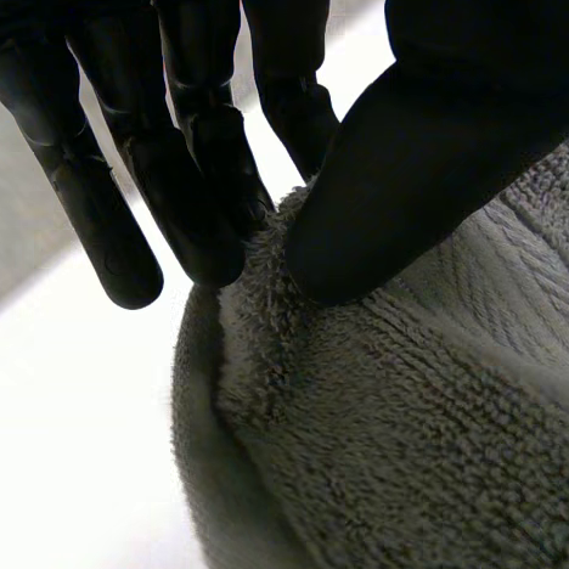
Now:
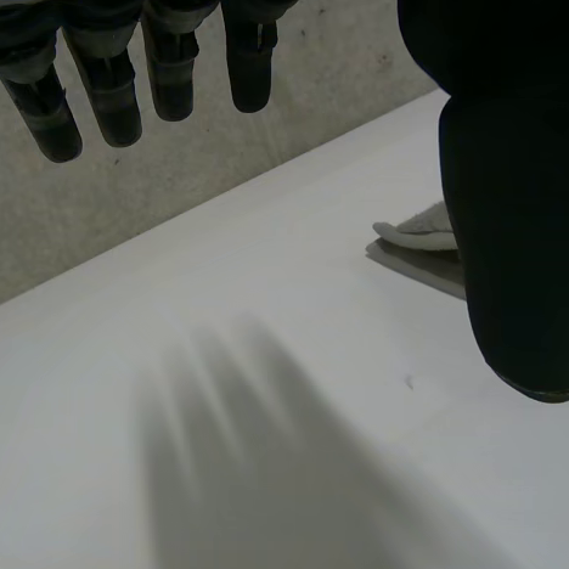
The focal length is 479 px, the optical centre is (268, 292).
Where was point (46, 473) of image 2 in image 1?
out of view
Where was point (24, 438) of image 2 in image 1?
out of view
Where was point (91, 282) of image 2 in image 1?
out of view
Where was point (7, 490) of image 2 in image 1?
out of view
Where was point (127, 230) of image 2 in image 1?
out of view
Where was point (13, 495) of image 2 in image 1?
out of view
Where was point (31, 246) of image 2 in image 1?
out of view
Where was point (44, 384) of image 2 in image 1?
out of view
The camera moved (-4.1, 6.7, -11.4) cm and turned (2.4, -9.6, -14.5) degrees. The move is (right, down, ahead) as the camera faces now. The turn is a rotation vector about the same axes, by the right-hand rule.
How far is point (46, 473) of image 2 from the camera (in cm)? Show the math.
In image 1: out of view, so can't triangulate
Depth by eye ≈ 26.7 cm
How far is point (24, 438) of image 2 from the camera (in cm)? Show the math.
In image 1: out of view, so can't triangulate
Depth by eye ≈ 31.1 cm
